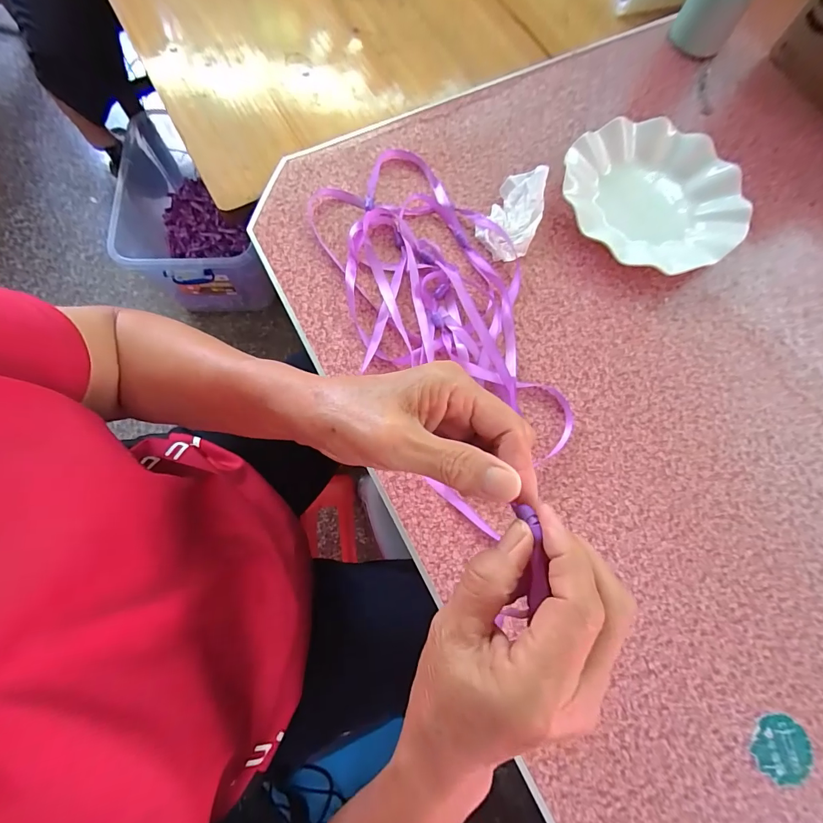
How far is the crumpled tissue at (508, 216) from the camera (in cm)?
40.4
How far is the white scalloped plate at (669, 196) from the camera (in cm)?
42.2
